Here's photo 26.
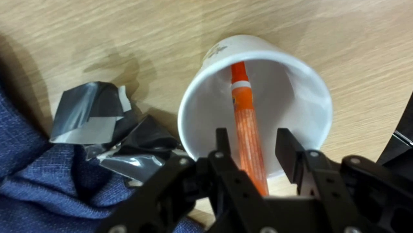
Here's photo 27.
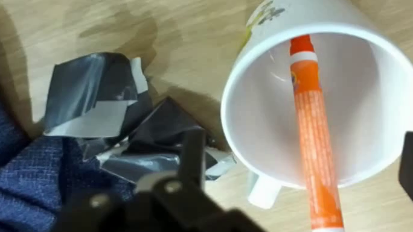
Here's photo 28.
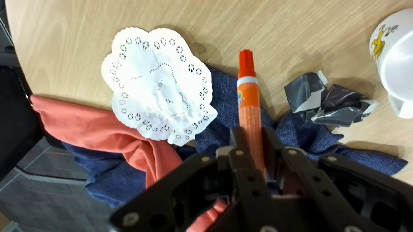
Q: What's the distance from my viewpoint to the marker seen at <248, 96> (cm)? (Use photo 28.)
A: 17.1 centimetres.
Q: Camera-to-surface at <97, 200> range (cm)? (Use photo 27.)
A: 11.3 centimetres.
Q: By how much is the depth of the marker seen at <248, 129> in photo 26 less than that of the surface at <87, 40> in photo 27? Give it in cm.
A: 12.4 centimetres.
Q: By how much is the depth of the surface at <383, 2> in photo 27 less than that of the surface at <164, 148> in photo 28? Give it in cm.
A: 21.8 centimetres.
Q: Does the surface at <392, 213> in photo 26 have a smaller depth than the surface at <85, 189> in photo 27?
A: Yes.
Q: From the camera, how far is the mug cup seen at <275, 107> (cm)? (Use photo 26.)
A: 20.3 centimetres.
